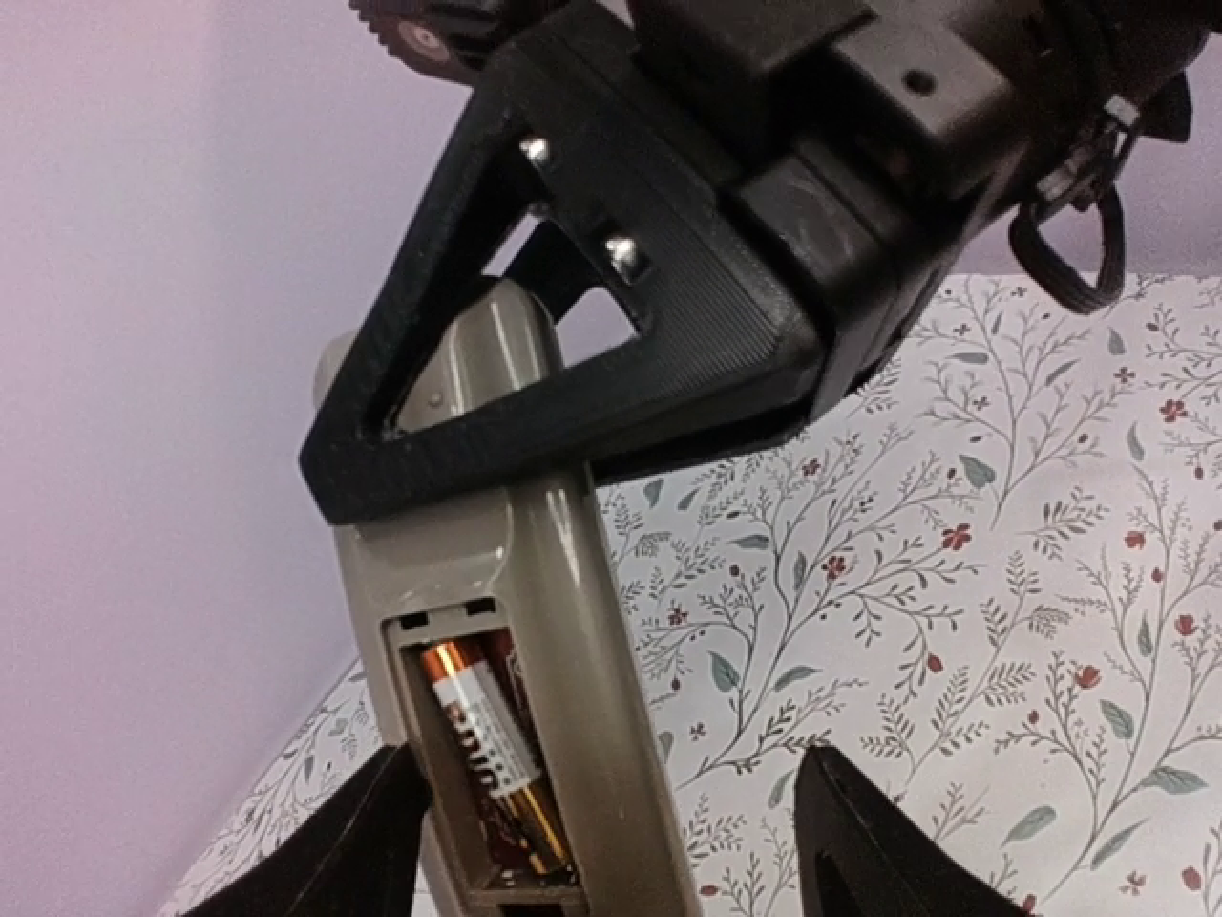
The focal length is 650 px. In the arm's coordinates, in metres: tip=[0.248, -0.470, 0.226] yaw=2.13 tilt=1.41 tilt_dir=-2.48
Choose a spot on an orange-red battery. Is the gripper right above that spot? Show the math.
Orange-red battery: at (503, 759)
Spot straight below the gripper: (607, 786)
Offset right in the picture ≈ -0.014 m
Offset up in the picture ≈ 0.004 m
Picture right, in the arm's axes = (cos(yaw), sin(yaw)) = (cos(2.13), sin(2.13)) = (-0.531, 0.848)
Picture up, in the arm's axes = (-sin(yaw), cos(yaw)) = (-0.848, -0.531)
Move = offset right × picture right + offset up × picture up = -0.014 × (-0.531, 0.848) + 0.004 × (-0.848, -0.531) = (0.004, -0.014) m
Target = tip + move = (0.248, -0.470) + (0.004, -0.014) = (0.252, -0.484) m
Distance to move = √(0.004² + (-0.014)²) = 0.015 m
Lined up (within 0.02 m)? 0.015 < 0.02, so yes
